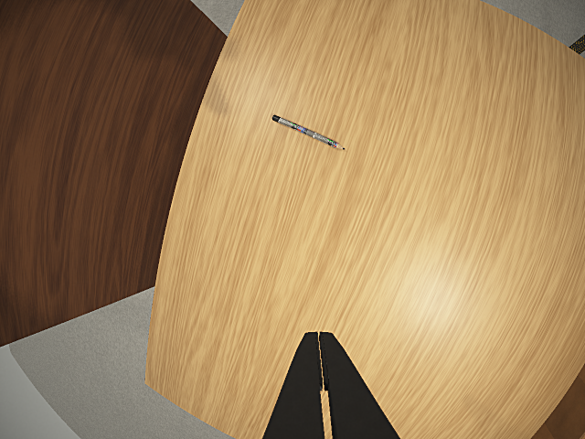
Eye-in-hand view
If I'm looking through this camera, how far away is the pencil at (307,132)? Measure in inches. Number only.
15.0
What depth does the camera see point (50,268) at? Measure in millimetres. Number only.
513
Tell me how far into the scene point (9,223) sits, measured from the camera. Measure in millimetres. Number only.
378
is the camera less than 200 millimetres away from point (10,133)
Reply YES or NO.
NO
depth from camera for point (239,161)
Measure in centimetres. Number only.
42.1
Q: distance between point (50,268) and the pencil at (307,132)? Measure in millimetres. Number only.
677
